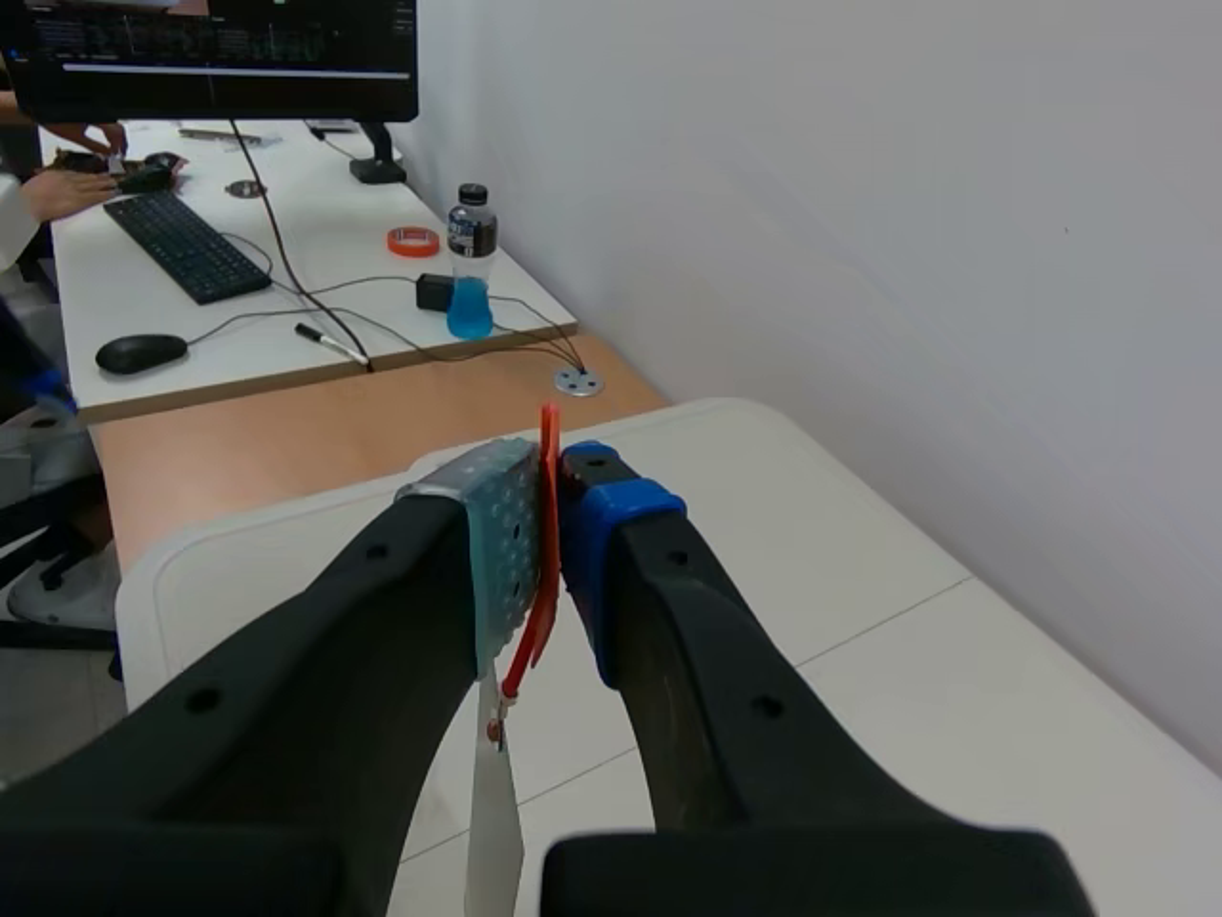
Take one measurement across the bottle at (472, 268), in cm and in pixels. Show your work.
Real span ≈ 22.4 cm
Edges: (472, 184), (472, 339)
Apparent span = 339 − 184 = 155 px
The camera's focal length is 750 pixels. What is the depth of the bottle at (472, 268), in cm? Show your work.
Distance from the camera = focal length × real span ÷ apparent span = 750 × 22.4 ÷ 155 = 108.4 cm
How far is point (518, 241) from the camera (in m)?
1.341
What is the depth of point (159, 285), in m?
1.105
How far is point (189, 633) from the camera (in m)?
0.435
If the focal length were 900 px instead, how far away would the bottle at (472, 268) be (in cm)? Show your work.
Distance from the camera = focal length × real span ÷ apparent span = 900 × 22.4 ÷ 155 = 130.1 cm
